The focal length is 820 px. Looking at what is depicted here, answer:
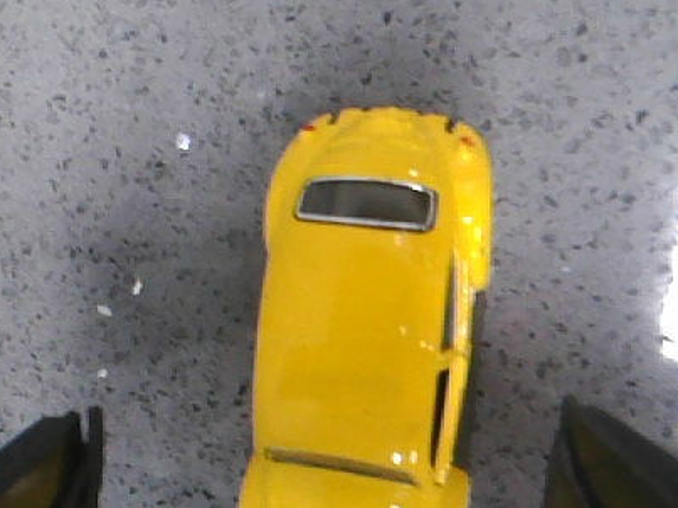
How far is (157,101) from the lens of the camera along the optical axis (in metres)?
0.20

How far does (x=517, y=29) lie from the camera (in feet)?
0.60

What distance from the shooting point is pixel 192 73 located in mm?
198

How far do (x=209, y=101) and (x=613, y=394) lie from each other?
11.3 centimetres

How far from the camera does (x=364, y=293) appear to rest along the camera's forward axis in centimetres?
15.3

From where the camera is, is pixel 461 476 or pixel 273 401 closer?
pixel 273 401

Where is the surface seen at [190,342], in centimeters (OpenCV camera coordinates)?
(-3.6, 2.2, 20.0)

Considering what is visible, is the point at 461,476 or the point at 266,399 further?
the point at 461,476

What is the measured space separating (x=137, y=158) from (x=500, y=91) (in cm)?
8.8

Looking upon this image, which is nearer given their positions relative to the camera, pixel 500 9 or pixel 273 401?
pixel 273 401

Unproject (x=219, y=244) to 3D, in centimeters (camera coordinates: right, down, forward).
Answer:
(-2.9, -0.2, 19.8)

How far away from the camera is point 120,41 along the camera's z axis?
0.662ft

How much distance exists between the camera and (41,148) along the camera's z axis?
0.680 ft

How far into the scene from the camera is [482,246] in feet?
0.54

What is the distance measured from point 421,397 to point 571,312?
0.156 feet

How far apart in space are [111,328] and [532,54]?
4.66 inches

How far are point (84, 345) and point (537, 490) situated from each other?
114mm

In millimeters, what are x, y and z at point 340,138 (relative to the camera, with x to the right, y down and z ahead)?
(0, -24, 170)

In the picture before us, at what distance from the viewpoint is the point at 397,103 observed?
7.39 inches

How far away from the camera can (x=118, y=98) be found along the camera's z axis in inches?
7.96

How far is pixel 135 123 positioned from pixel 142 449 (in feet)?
0.26
